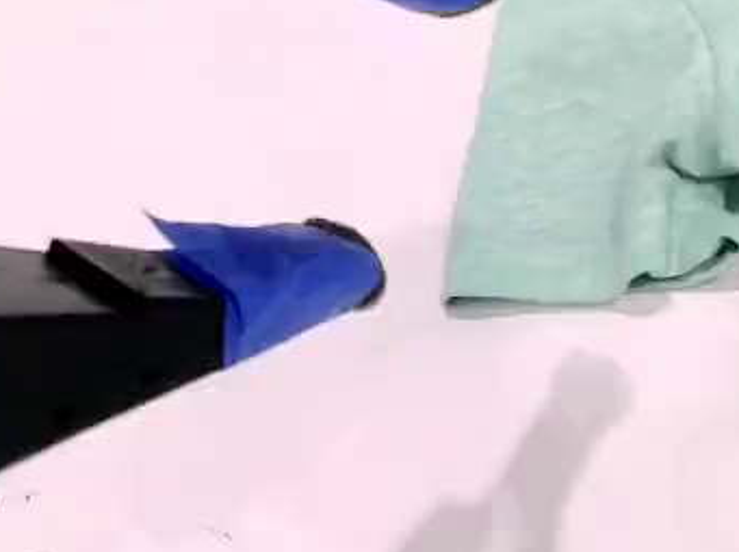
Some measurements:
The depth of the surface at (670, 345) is 5.2 in.
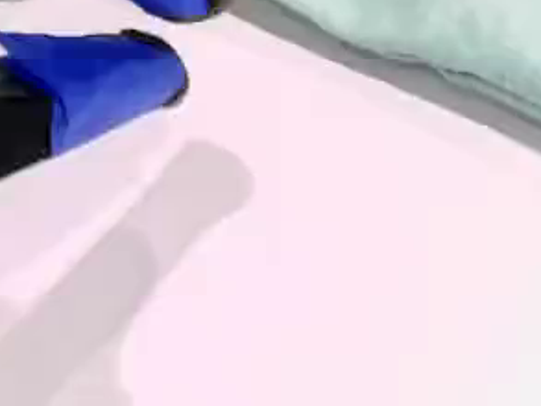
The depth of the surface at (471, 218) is 4.0 in.
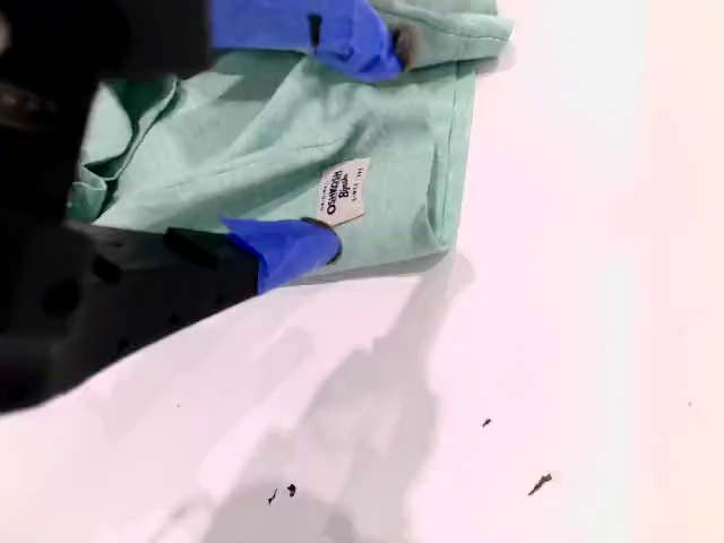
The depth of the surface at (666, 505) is 3.5 in.
